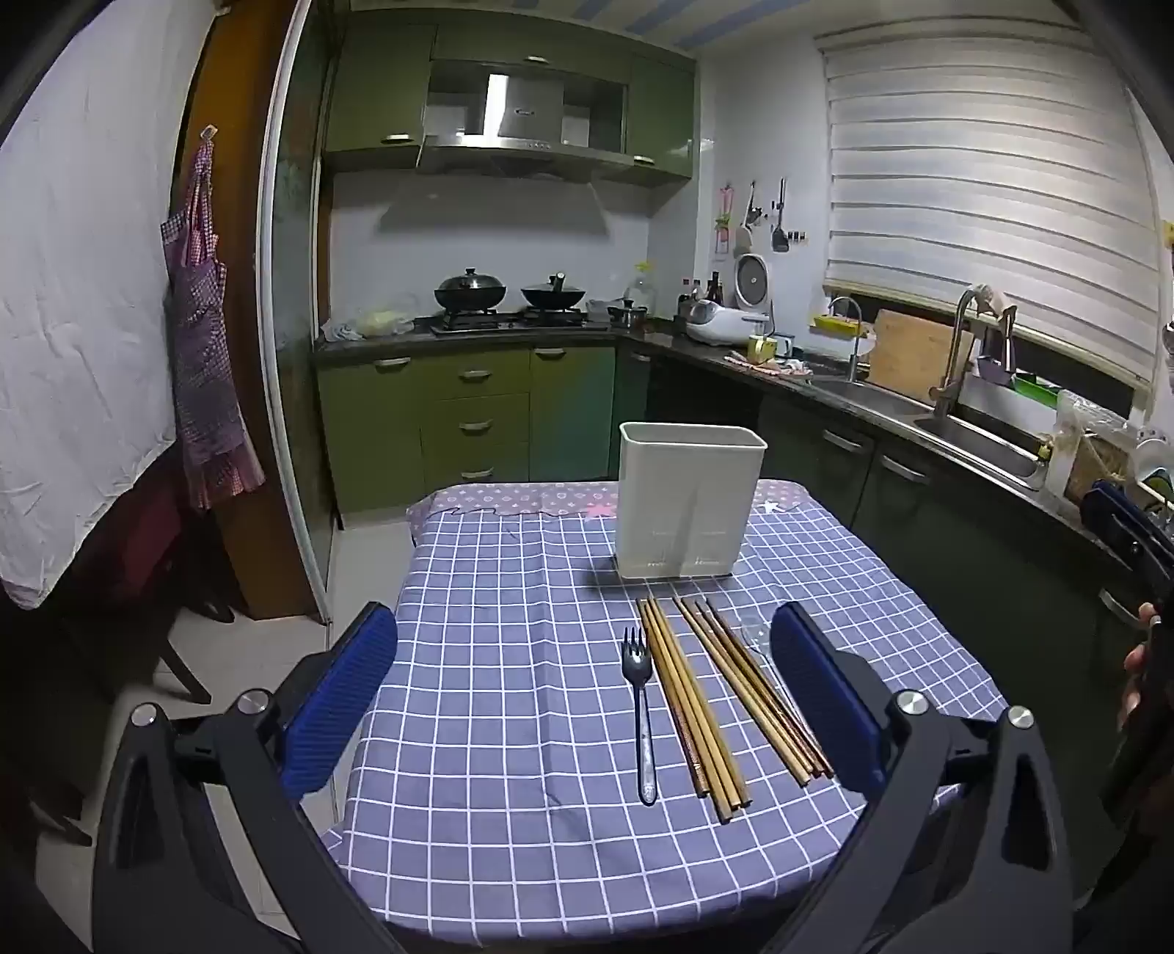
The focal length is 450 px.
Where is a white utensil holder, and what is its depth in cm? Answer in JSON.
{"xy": [685, 503], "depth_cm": 44.4}
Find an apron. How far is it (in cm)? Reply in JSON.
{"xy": [202, 381], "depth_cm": 82.5}
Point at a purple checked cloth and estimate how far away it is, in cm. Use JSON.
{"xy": [513, 660], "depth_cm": 36.8}
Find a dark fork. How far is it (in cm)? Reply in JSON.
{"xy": [640, 708], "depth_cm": 32.7}
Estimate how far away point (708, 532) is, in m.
0.463
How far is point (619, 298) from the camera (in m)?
2.435
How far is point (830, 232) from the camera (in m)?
1.439
